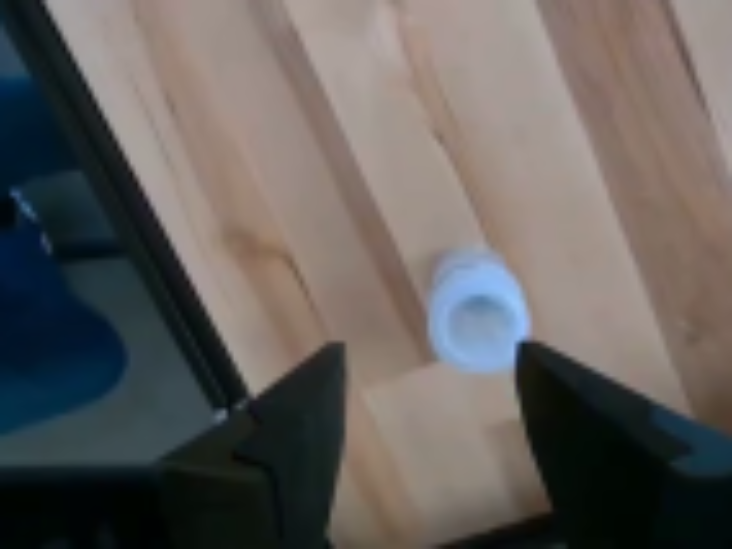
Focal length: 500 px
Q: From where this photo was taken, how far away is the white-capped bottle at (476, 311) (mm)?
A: About 152 mm
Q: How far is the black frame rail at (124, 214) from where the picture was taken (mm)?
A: About 230 mm
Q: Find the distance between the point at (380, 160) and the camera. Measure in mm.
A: About 206 mm
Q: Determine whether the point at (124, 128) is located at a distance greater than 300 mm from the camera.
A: No
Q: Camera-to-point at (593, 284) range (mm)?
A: About 202 mm
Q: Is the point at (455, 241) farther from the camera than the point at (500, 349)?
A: Yes
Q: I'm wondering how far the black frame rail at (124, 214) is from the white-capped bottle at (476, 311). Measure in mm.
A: About 169 mm
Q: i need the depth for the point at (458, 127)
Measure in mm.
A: About 198 mm
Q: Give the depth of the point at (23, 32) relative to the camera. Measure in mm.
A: About 220 mm
